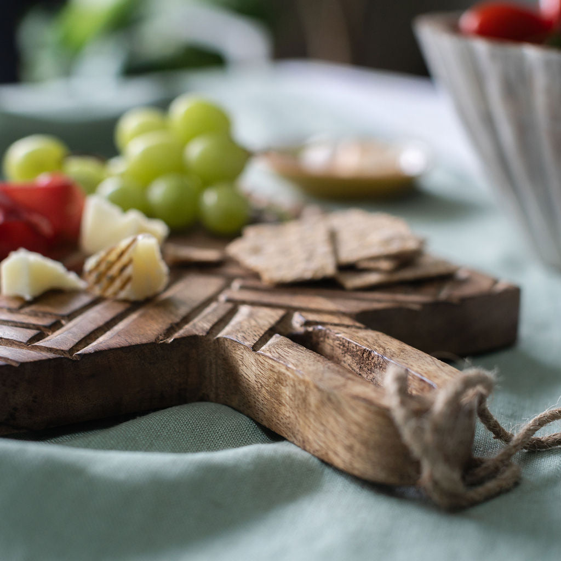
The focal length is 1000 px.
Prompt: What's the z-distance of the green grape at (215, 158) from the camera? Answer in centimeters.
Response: 38.5 centimeters.

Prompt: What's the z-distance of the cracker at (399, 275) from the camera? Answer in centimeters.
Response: 32.4 centimeters.

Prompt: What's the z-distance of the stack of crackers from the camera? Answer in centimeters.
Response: 33.6 centimeters.

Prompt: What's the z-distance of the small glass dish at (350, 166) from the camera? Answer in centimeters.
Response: 47.8 centimeters.

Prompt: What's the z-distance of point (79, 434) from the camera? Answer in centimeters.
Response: 27.5 centimeters.

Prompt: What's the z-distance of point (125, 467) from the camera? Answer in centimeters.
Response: 25.1 centimeters.

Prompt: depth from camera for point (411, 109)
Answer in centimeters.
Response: 56.0 centimeters.

